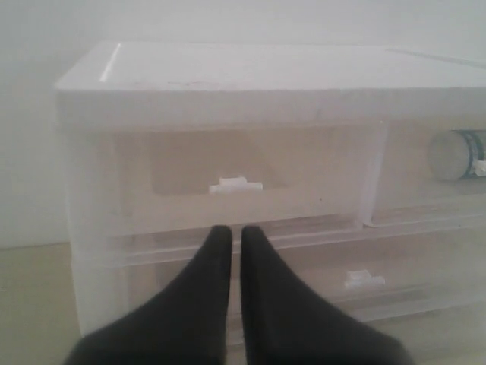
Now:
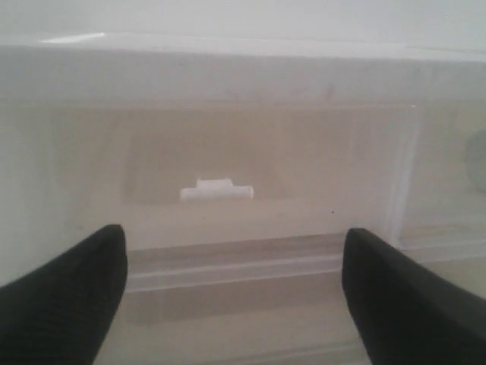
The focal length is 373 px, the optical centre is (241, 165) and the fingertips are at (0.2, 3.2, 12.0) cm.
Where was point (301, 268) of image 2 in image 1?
[296, 242]
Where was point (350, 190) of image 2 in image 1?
[334, 182]
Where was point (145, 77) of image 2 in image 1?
[185, 109]
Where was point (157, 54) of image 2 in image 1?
[193, 92]
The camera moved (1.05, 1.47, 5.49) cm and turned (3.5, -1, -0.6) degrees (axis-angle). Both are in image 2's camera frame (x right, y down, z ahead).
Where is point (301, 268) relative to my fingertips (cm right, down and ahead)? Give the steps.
Match in image 1: (296, 242)
Lens distortion: small
Without the rotation = (296, 242) rotated by (-3.5, 1, 0.6) degrees = (303, 267)
Parallax in x = 303 - 301 = 2 px, too small to triangulate
Estimated depth ≈ 18.2 cm
Right of the camera = (x - centre x) · depth / focal length = (301 - 241) · 18.2 / 373 = 2.9 cm
Down from the camera = (y - centre y) · depth / focal length = (268 - 165) · 18.2 / 373 = 5.0 cm
From the fingertips = (right, down, depth) - fingertips = (2.9, 5.0, 18.2) - (0.2, 3.2, 12.0) = (2.7, 1.8, 6.2) cm
Is that point where the fingertips would close? no
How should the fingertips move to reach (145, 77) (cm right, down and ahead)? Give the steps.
Match in image 1: (185, 109)
Lens distortion: small
Without the rotation = (185, 109) rotated by (-3.5, 1, 0.6) degrees = (192, 132)
Parallax in y = 132 - 77 = 55 px
Pixels from centre = 132 - 165 = -33 px
Depth = (focal length · move down - pixels from centre · move ahead) / parallax = (373 · 1.47 - (-33) · 5.49) / 55 = (548.31 - (-181.17)) / 55 = 729.48 / 55 = 13.3 cm
Right of the camera = (x - centre x) · depth / focal length = (145 - 241) · 13.3 / 373 = -3.4 cm
Down from the camera = (y - centre y) · depth / focal length = (77 - 165) · 13.3 / 373 = -3.1 cm
From the fingertips = (right, down, depth) - fingertips = (-3.4, -3.1, 13.3) - (0.2, 3.2, 12.0) = (-3.6, -6.3, 1.3) cm
Is that point where the fingertips would close? no
